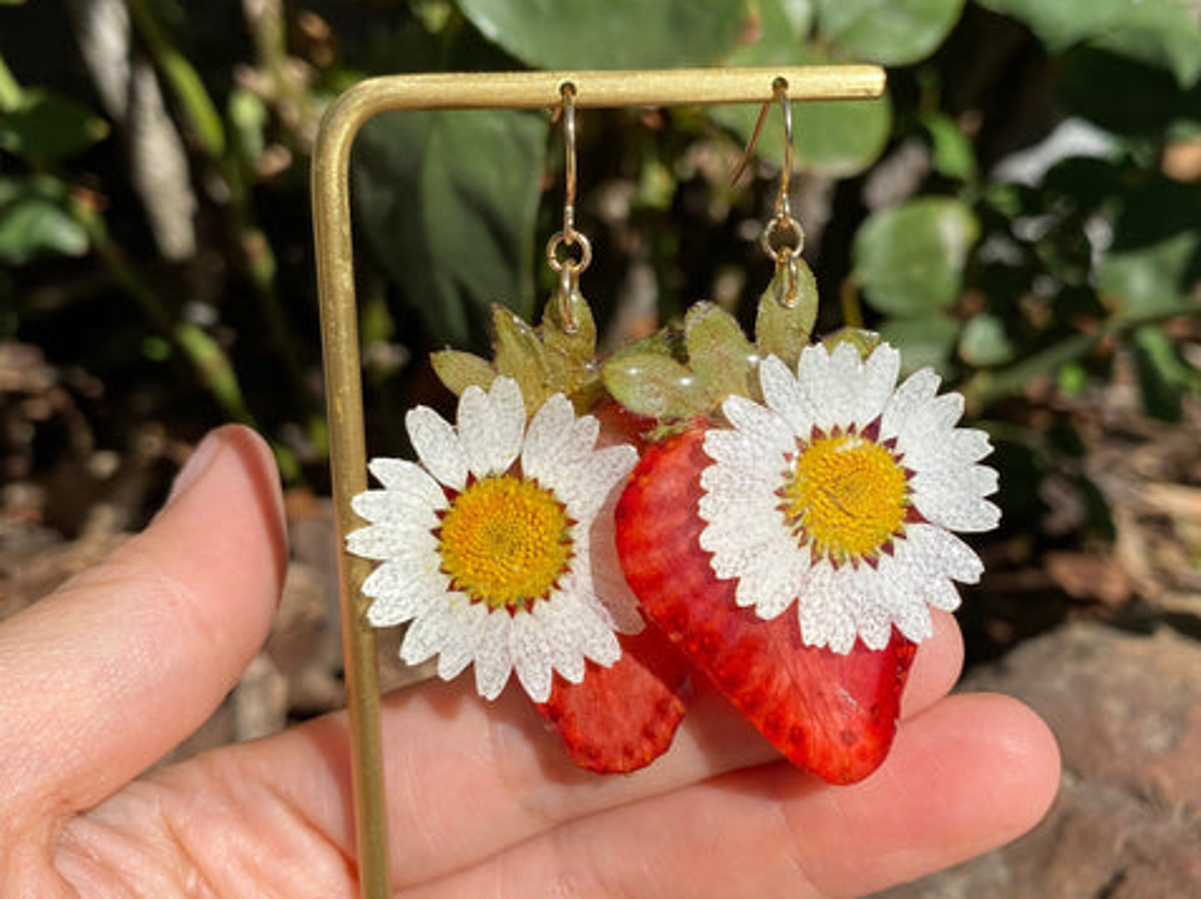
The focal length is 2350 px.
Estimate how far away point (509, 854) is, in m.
0.29
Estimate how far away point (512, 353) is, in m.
0.25
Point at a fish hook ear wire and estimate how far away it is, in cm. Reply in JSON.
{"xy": [570, 220], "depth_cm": 24.6}
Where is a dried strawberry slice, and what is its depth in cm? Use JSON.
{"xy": [749, 645], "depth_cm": 25.6}
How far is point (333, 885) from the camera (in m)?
0.29
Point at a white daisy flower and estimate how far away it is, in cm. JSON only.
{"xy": [499, 542], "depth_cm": 25.6}
